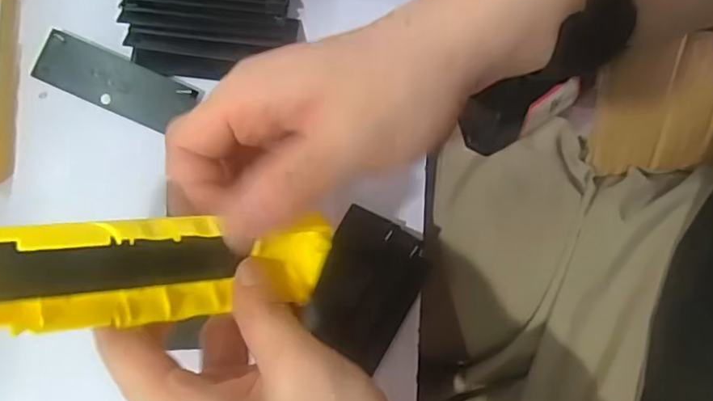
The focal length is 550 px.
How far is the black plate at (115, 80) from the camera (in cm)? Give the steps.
Edges: (42, 48), (188, 111)
True span ~ 9.0 cm
Span in the image = sqrt((188 - 42)**2 + (111 - 48)**2) = 159 px
Distance = focal length * true span / span in the image = 550 * 9.0 / 159 = 31.1 cm
